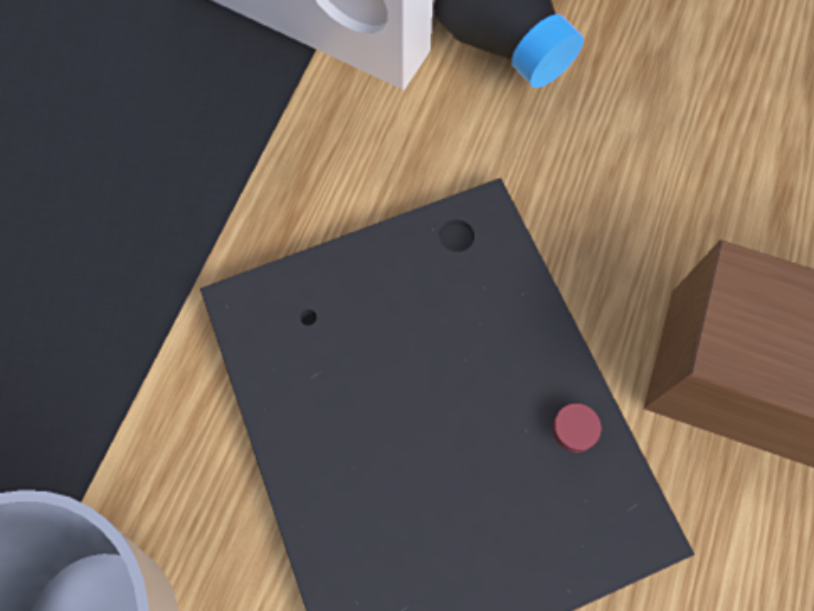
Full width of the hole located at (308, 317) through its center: 0.7cm
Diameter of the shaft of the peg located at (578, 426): 1.7cm
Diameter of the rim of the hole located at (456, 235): 1.5cm
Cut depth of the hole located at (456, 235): 0.5cm
